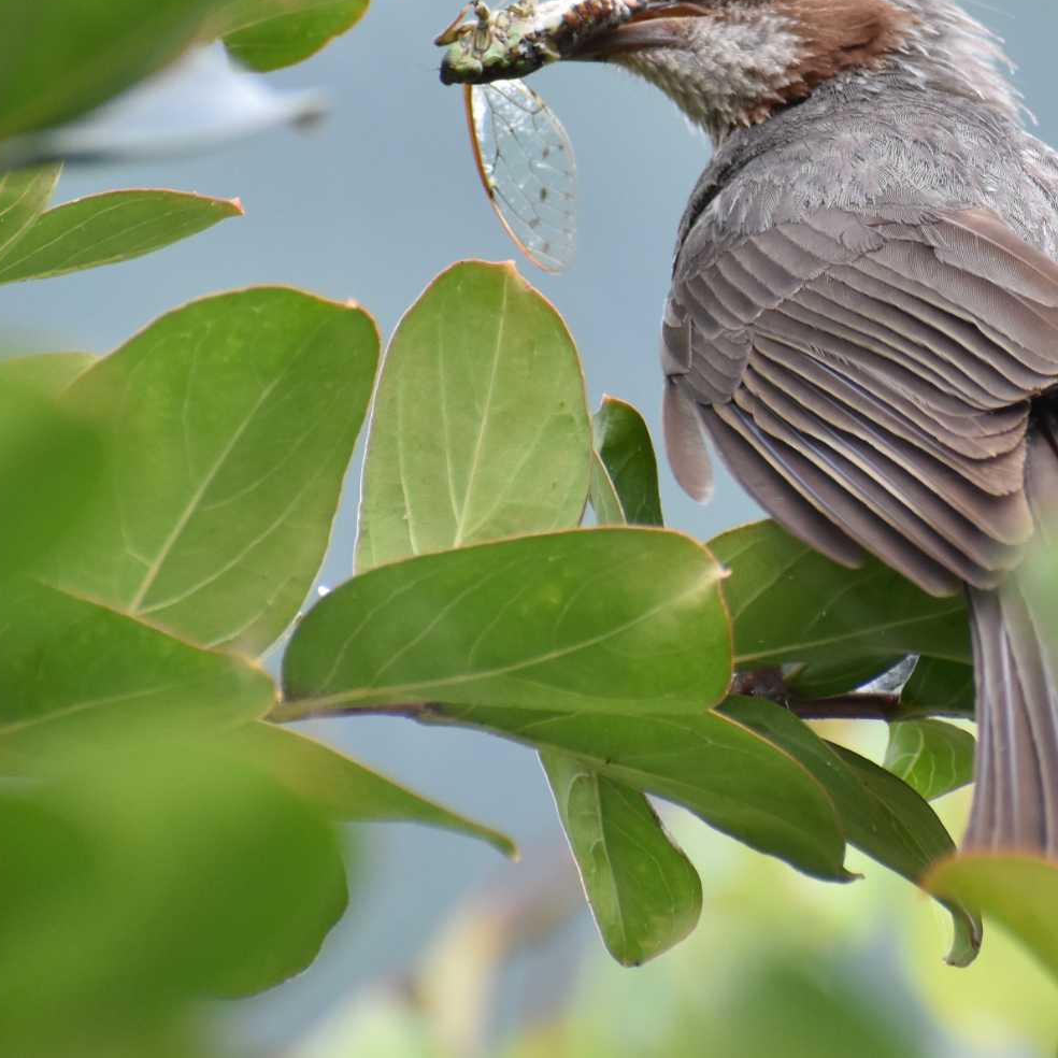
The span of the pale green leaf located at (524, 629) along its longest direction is 8.2 centimetres.
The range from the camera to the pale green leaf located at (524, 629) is 56.1 centimetres.
